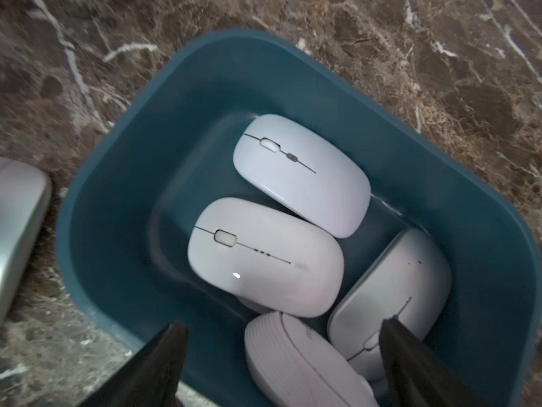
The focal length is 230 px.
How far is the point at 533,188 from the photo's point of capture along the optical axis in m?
0.212

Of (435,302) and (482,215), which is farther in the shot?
(435,302)

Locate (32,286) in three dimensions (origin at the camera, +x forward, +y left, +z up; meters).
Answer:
(0.159, 0.160, -0.052)

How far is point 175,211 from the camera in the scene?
0.174 m

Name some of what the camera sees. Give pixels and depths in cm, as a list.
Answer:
- grey-white mouse (395, 288): 15.4 cm
- slim white mouse (300, 172): 16.2 cm
- storage box (126, 211): 14.1 cm
- ribbed mouse (295, 363): 11.6 cm

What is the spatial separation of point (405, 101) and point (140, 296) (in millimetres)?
259

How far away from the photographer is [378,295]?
6.03 inches

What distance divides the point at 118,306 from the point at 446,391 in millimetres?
131

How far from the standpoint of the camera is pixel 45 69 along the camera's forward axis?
182mm

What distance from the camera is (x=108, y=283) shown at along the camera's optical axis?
0.118 meters

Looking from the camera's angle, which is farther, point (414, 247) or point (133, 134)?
point (414, 247)

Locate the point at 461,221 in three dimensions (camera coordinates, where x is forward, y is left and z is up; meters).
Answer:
(0.150, -0.130, -0.011)

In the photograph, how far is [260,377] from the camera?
0.372 ft

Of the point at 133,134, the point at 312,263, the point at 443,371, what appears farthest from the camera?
the point at 312,263

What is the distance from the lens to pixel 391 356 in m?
0.085

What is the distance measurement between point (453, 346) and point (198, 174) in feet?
0.699

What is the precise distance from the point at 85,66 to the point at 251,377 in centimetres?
23.9

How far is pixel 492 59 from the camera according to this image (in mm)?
232
